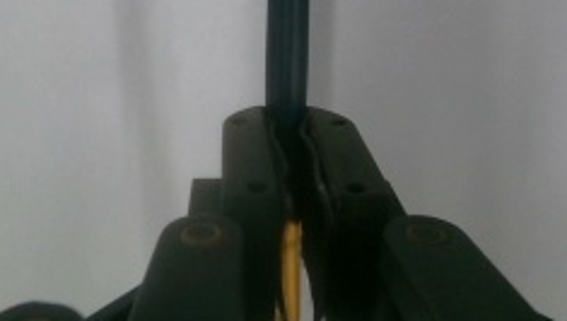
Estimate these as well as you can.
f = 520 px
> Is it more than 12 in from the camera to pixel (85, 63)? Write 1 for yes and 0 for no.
0
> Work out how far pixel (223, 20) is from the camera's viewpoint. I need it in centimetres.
15 cm
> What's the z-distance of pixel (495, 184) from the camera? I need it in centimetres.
17 cm
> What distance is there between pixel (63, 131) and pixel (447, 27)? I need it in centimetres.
12 cm
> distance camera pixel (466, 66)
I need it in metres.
0.16 m
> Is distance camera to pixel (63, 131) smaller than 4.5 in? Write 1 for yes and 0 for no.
0
